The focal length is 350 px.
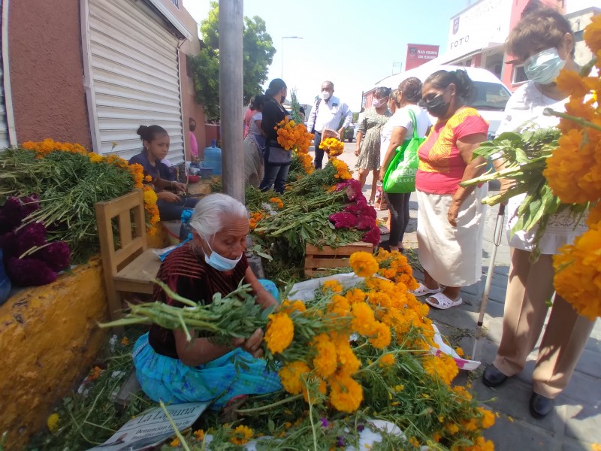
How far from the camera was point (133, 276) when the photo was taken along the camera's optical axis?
260cm

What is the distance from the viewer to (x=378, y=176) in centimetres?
720

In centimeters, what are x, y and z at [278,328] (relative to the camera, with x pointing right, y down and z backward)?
(-8, 36, -122)

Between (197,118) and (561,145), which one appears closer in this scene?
(561,145)

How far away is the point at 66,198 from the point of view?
2400 millimetres

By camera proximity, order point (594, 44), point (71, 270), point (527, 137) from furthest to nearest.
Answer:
point (71, 270) > point (527, 137) > point (594, 44)

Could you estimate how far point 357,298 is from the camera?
1.79m

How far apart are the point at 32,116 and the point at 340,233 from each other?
9.94 ft

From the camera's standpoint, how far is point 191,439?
154cm

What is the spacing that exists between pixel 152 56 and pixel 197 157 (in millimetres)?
3363

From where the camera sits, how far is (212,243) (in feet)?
5.77

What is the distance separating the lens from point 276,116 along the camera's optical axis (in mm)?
5027

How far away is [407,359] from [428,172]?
196 centimetres

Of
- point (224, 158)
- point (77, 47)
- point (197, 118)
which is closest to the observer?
point (224, 158)

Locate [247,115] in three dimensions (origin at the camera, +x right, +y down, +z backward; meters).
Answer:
(-1.10, -2.28, -7.17)

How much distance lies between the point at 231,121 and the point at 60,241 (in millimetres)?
1461

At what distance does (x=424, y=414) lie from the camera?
1.71m

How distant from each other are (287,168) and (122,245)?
133 inches

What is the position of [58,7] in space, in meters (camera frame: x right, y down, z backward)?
(-2.38, -2.14, -3.40)

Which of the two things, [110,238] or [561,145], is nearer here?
[561,145]

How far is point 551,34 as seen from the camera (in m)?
2.19

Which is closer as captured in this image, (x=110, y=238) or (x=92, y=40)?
(x=110, y=238)

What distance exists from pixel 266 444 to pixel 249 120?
20.4 feet
